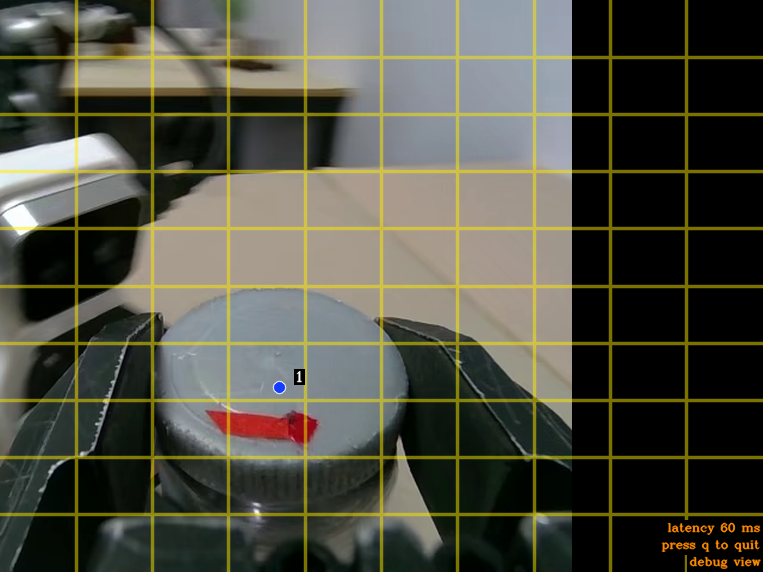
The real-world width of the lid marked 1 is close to 43 mm.
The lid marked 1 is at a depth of 80 mm.
